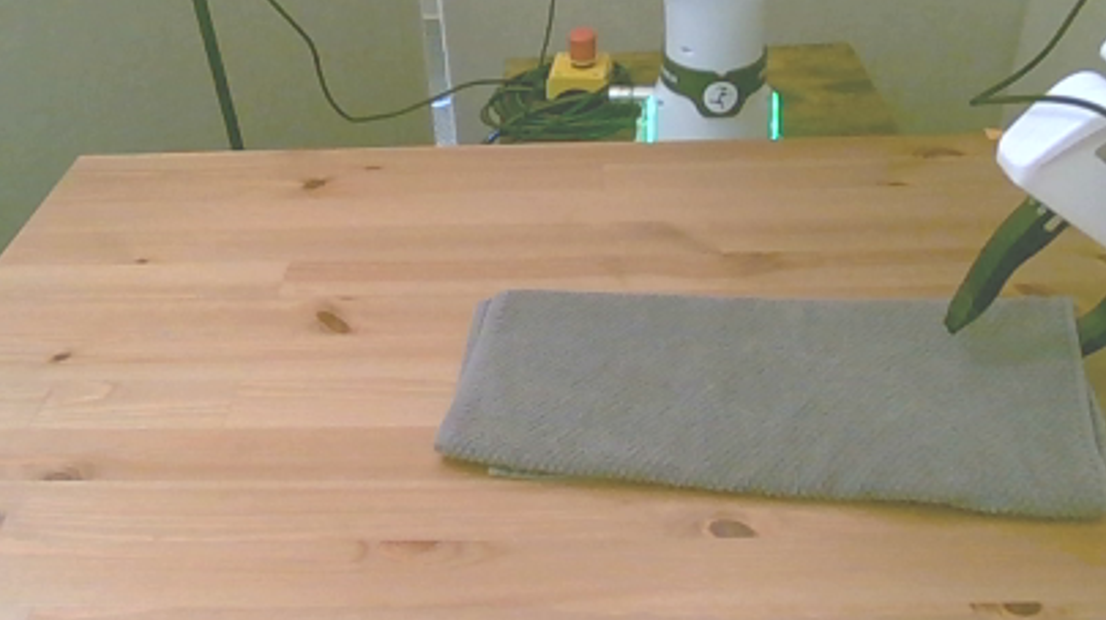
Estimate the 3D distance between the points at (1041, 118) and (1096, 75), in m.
0.038
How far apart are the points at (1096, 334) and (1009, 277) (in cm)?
8.2
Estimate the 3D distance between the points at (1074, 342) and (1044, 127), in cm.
16.8
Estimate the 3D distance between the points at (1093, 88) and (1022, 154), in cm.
5.1
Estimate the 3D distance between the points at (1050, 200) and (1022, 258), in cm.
4.0
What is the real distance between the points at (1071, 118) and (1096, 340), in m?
0.170
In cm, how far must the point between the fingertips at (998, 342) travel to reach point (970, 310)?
4.7
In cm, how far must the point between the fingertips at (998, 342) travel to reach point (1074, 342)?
4.9
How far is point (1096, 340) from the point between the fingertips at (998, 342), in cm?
5.9
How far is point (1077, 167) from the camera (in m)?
0.611
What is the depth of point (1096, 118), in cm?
59.0
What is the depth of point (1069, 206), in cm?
62.5
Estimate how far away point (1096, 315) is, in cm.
69.2
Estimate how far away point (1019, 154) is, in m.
0.614
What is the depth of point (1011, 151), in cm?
62.2
